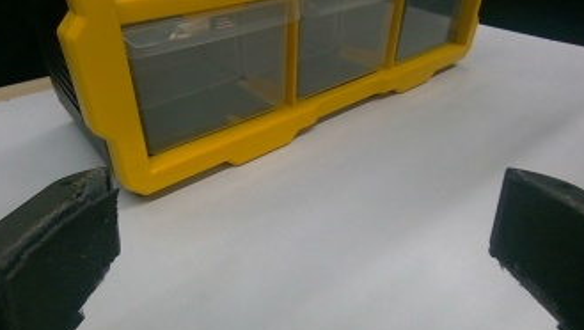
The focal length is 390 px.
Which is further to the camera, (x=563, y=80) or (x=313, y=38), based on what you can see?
(x=563, y=80)

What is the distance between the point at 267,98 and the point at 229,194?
77 mm

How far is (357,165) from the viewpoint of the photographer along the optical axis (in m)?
0.281

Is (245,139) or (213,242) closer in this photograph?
(213,242)

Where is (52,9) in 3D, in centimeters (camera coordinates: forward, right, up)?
(21.0, -13.7, 8.9)

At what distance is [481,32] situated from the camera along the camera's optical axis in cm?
53.4

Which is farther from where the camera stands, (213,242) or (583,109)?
(583,109)

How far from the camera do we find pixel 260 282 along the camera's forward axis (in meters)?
0.198

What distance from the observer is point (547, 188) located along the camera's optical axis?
7.1cm

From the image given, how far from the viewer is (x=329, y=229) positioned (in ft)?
0.754

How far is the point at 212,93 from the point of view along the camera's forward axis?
0.807 ft

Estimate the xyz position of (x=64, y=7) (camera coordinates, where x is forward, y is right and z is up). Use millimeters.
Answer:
(189, -117, 81)

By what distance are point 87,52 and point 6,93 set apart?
260 mm

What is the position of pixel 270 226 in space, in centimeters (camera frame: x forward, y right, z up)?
(23.0, -1.3, -3.6)

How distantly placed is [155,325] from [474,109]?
31.8 centimetres

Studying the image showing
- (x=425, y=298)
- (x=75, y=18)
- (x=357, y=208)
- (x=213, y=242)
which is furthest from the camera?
(x=357, y=208)

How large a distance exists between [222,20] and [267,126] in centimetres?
8.5

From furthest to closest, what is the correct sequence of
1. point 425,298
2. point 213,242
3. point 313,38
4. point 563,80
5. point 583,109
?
point 563,80
point 583,109
point 313,38
point 213,242
point 425,298

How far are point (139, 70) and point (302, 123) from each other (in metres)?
0.134

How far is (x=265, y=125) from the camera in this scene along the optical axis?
276 mm

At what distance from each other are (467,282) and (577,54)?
417 mm

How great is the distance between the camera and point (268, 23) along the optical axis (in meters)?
0.232

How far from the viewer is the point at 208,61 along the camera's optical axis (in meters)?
0.231
